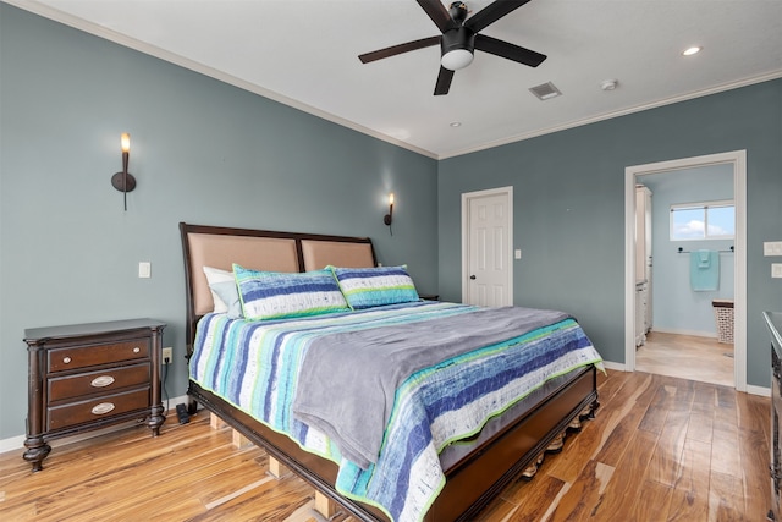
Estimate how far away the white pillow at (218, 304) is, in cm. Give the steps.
Endpoints: (210, 266), (223, 312)
Actual span ≈ 36.1 cm
Apparent span = √((223 − 210)² + (312 − 266)²) = 48 px
Focal length ≈ 370 px
Distance from the camera = focal length × actual span / apparent span = 370 × 36.1 / 48 = 278.3 cm
